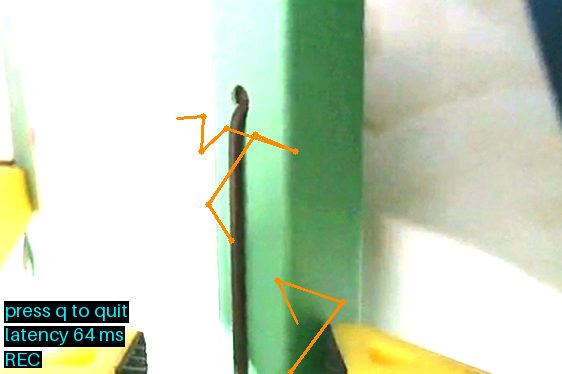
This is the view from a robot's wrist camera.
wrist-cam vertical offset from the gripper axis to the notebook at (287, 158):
Up 3.2 centimeters.
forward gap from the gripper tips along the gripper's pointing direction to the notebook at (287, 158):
0.7 centimeters.
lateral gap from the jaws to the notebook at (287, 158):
Right 0.8 centimeters.
